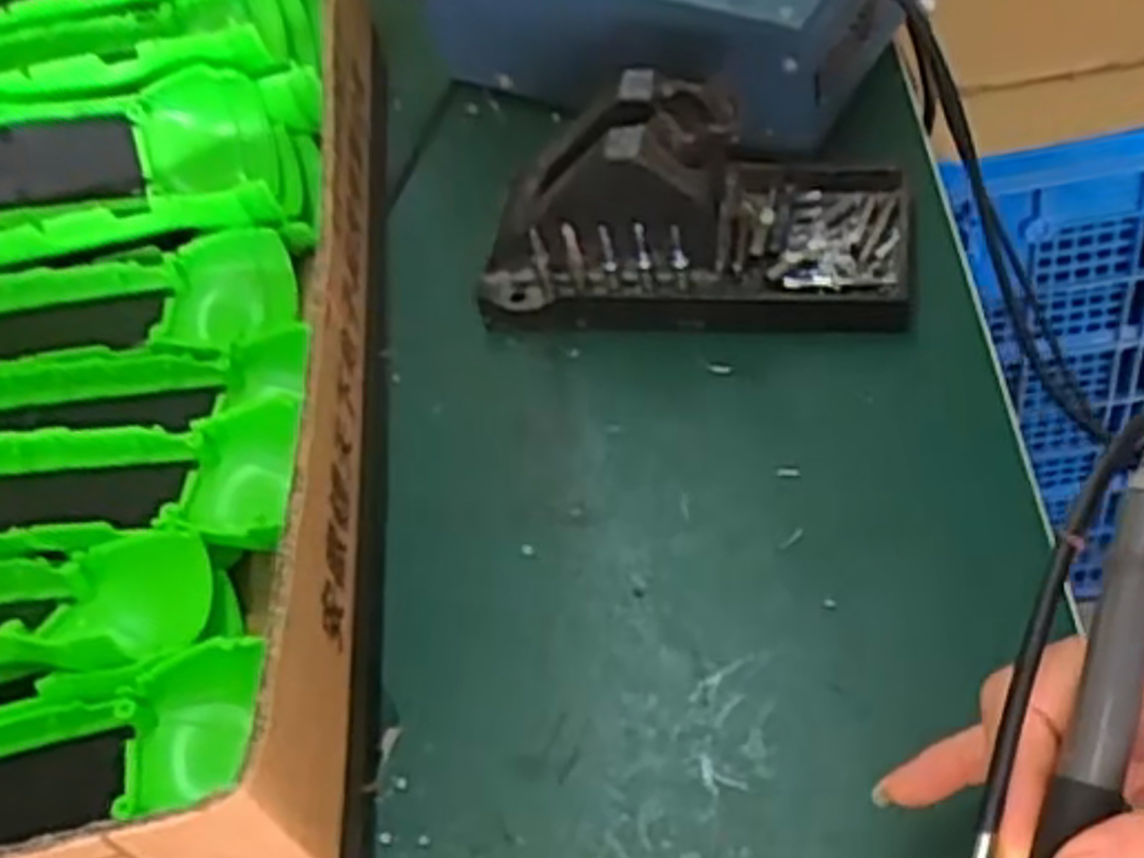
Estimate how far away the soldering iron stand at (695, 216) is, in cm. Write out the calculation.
Edge pixels: (505, 205), (911, 208)
Physical size ≈ 14.9 cm
Apparent size = √((911 - 505)² + (208 - 205)²) = 406 px
Focal length ≈ 1270 px
Distance from the camera = focal length × physical size / apparent size = 1270 × 14.9 / 406 = 46.6 cm
